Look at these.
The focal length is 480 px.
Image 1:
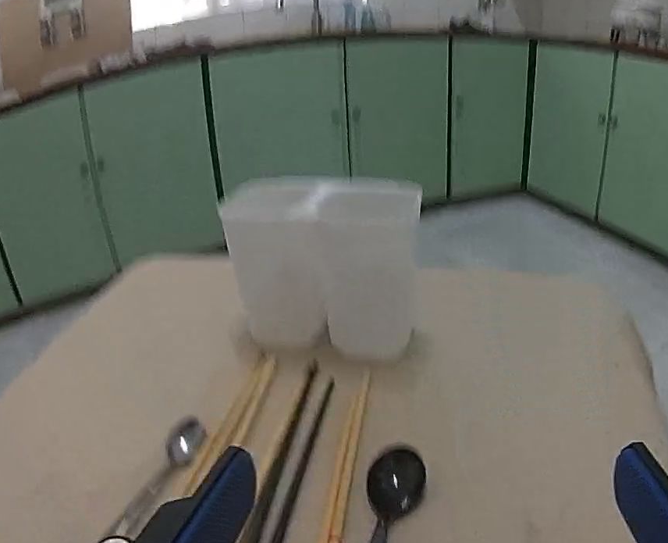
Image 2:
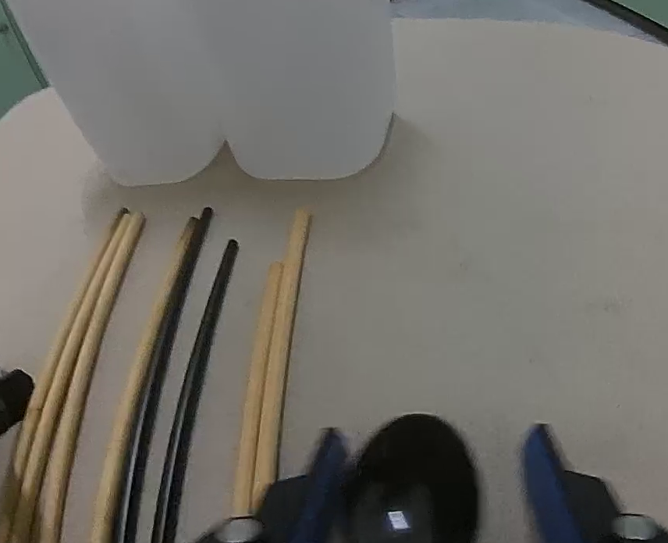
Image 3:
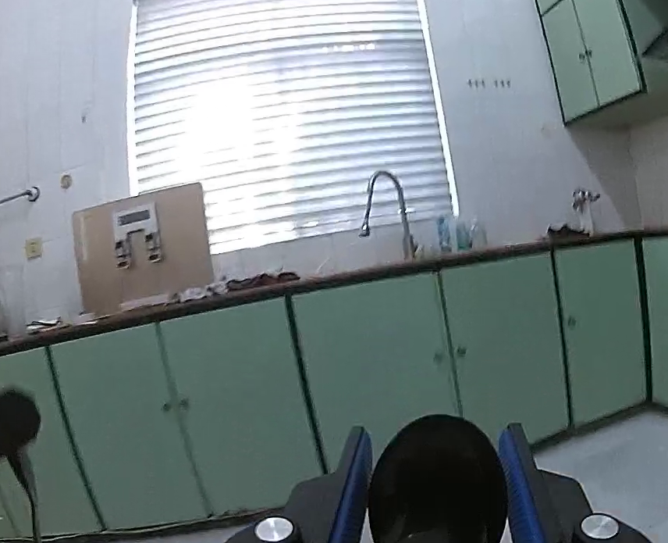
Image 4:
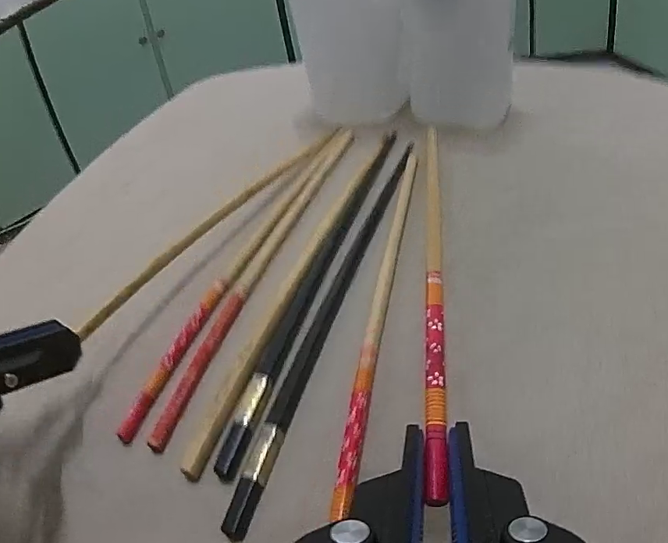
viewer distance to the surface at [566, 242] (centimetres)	19.8
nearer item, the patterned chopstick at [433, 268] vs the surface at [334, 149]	patterned chopstick at [433, 268]
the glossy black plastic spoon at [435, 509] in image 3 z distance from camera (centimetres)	9.5
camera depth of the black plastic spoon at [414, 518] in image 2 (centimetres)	9.1
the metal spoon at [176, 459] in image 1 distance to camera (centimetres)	29.9
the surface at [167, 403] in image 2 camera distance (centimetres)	14.4
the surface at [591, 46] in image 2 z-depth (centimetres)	23.2
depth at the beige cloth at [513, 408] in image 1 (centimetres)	30.6
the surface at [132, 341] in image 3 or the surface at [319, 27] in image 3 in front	surface at [132, 341] in image 3
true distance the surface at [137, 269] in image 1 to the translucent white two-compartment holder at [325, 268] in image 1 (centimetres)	33.6
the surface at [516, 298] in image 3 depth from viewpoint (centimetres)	156.7
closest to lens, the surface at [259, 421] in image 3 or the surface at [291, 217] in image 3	surface at [259, 421] in image 3
